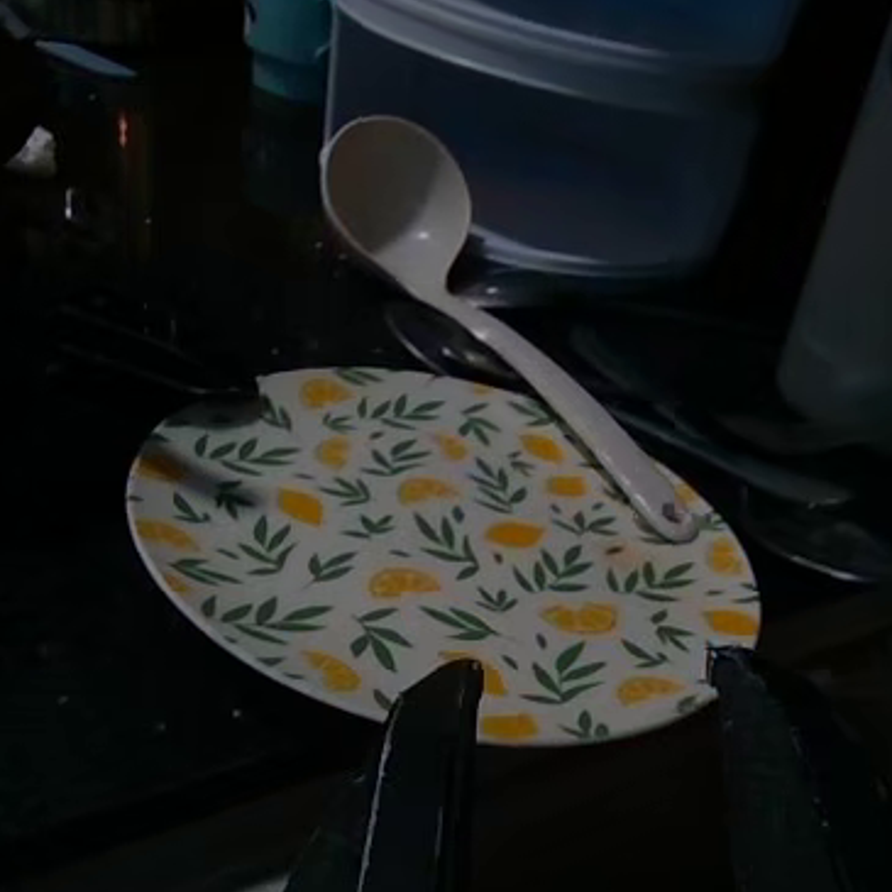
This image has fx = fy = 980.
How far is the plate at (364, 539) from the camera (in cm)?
30.3
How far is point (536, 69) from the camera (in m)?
0.448
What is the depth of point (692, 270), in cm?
53.7
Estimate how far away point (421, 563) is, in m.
0.319
